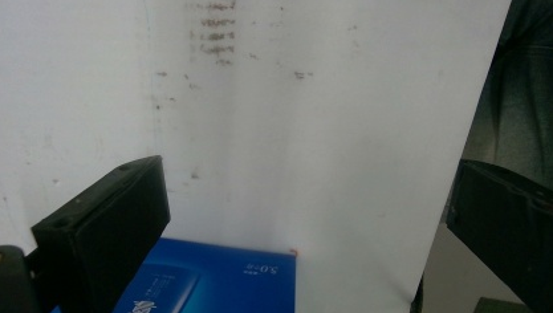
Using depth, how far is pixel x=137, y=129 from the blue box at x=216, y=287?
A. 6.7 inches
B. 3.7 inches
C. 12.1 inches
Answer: A
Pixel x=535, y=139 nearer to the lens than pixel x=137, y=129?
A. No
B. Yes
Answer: A
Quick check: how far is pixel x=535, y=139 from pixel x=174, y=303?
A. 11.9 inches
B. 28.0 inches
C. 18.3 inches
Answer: C
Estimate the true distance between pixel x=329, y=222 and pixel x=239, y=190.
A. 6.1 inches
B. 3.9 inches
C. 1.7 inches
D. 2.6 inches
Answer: B
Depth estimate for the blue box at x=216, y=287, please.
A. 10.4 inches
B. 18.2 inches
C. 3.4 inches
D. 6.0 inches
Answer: A
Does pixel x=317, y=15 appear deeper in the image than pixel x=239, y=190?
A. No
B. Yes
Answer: A
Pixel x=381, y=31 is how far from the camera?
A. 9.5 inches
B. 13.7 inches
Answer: A
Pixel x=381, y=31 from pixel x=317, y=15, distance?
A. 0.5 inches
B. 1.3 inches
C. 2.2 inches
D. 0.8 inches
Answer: C
